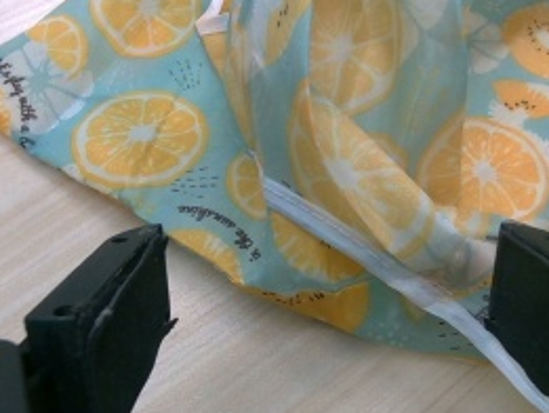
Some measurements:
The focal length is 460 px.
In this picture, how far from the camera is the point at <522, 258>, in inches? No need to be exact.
Approximately 3in
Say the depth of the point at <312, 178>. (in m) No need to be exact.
Approximately 0.13m
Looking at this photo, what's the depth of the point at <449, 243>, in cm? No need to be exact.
Approximately 11cm
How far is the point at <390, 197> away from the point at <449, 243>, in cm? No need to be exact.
Approximately 2cm
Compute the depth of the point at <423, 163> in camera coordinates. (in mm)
Approximately 140mm
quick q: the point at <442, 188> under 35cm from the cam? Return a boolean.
True
